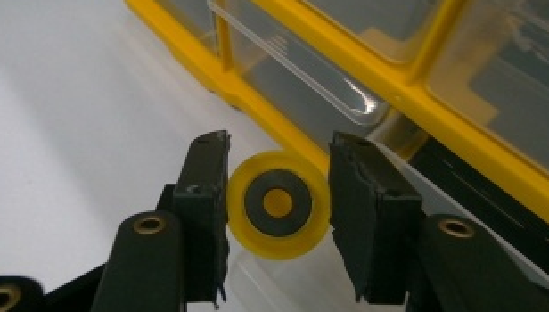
[request] Pixel 32,59 to pixel 448,79, how far? [centimeters]
[reply] 31.8 centimeters.
[request] Where in the image can you see the small yellow wheel?
[reply] 277,205
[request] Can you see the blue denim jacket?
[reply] No.
